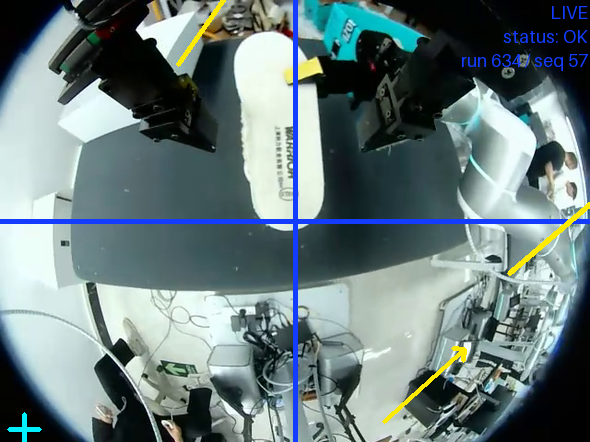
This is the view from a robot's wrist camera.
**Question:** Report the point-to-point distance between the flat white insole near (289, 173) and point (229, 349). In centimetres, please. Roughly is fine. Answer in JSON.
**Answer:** {"value_cm": 107}

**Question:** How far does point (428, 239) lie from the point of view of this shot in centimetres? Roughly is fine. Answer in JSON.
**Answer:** {"value_cm": 39}

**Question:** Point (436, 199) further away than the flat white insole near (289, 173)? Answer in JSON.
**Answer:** {"value": true}

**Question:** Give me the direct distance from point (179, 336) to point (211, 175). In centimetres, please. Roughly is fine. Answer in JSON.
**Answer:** {"value_cm": 119}

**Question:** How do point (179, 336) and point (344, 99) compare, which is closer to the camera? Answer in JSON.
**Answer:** {"value": "point (344, 99)"}

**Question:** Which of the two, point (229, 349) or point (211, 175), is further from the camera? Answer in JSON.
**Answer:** {"value": "point (229, 349)"}

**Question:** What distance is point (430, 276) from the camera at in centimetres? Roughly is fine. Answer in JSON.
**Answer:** {"value_cm": 119}

